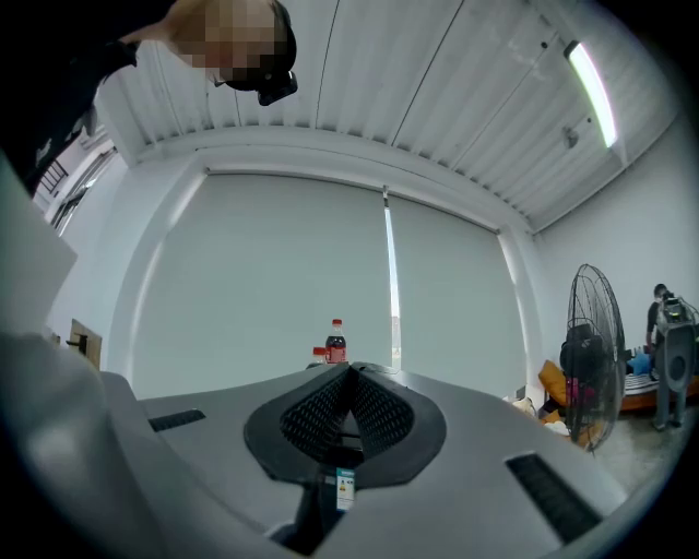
In camera coordinates, the spot at pixel (474,339) has a depth of 111 centimetres.
The 3D distance between the spot at pixel (485,197) and the spot at pixel (395,230) comes to 142 centimetres.
Measured point to point, the spot at pixel (474,339) and the spot at pixel (202,227) are 224 centimetres apart.
Between the spot at pixel (381,288) and the spot at pixel (485,197), the one more in the foreground is the spot at pixel (381,288).
From where the picture was taken, the spot at pixel (226,154) is about 100 centimetres away.
